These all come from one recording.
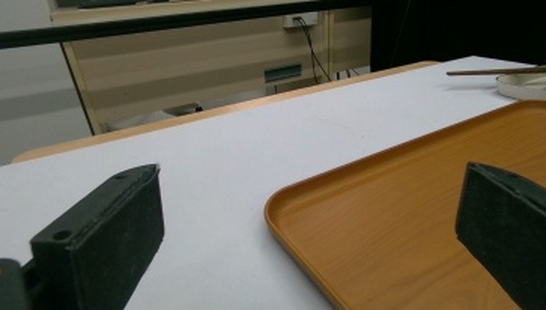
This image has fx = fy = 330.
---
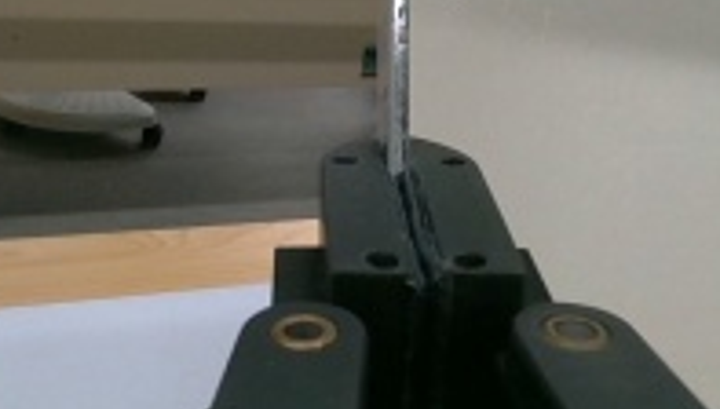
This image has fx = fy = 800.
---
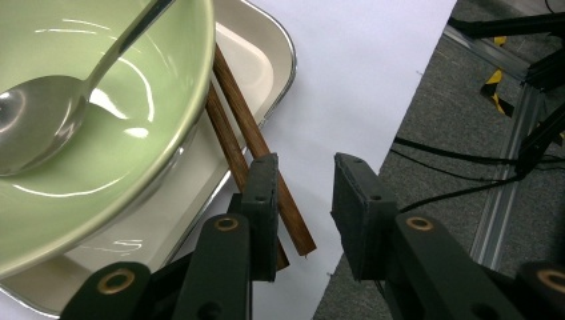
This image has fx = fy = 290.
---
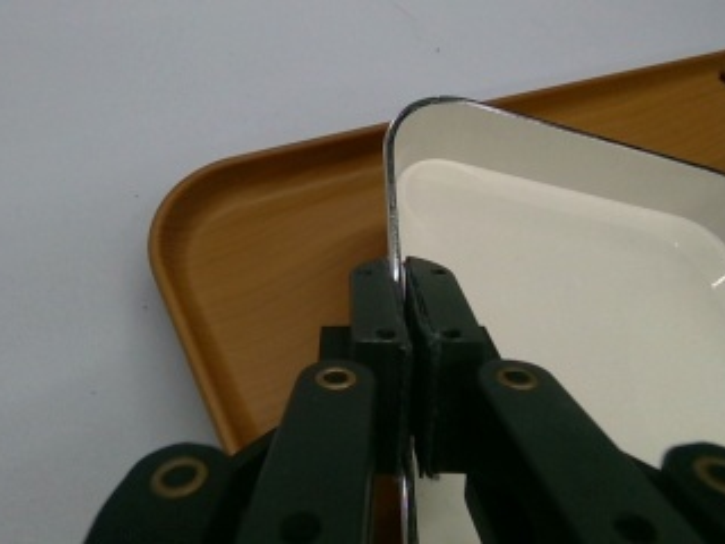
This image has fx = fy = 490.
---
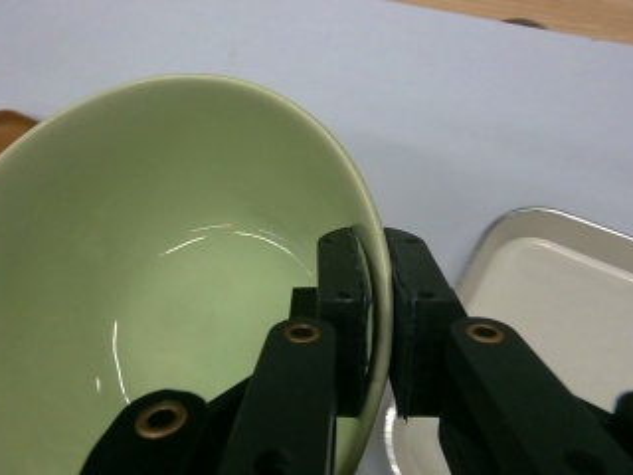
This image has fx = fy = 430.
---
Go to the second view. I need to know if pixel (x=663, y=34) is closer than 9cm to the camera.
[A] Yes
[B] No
[B] No
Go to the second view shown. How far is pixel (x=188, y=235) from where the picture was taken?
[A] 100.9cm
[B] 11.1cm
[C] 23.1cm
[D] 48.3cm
[D] 48.3cm
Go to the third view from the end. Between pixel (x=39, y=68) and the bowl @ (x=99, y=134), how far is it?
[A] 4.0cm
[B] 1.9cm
[A] 4.0cm
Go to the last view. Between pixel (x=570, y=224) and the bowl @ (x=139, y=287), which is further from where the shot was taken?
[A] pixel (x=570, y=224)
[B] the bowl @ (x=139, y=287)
[A] pixel (x=570, y=224)
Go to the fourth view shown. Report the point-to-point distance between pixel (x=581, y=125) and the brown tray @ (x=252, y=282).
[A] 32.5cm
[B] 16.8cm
[B] 16.8cm
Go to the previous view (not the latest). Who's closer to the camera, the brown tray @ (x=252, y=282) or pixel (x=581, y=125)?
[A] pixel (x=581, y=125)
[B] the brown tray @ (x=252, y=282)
[B] the brown tray @ (x=252, y=282)
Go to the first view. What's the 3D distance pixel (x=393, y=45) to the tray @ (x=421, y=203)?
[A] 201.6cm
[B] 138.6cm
[B] 138.6cm
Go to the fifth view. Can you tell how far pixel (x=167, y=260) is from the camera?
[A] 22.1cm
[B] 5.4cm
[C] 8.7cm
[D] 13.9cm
[D] 13.9cm
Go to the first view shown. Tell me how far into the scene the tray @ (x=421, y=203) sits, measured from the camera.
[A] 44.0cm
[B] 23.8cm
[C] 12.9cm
[B] 23.8cm
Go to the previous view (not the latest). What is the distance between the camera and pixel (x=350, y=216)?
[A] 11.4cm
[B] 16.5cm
[B] 16.5cm
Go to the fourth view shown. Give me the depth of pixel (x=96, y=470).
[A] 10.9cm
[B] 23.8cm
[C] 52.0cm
[A] 10.9cm
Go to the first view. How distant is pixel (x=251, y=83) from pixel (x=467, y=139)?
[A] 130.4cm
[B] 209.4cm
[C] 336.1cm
[A] 130.4cm
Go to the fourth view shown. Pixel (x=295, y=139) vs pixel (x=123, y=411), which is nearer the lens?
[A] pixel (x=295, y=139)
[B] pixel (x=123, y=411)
[B] pixel (x=123, y=411)
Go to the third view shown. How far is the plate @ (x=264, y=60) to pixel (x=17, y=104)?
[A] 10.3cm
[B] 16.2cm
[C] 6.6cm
[A] 10.3cm
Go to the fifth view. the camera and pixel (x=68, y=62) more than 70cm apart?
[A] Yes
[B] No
[B] No
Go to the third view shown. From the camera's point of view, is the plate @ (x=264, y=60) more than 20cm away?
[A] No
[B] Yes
[A] No
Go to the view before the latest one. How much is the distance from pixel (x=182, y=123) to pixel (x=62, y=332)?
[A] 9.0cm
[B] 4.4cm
[A] 9.0cm
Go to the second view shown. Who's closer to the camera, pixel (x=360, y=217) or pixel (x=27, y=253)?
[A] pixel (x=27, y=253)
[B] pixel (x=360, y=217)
[B] pixel (x=360, y=217)
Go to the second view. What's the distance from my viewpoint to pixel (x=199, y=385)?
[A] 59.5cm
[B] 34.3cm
[B] 34.3cm
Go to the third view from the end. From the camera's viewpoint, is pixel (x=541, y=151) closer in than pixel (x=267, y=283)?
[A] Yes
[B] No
[B] No
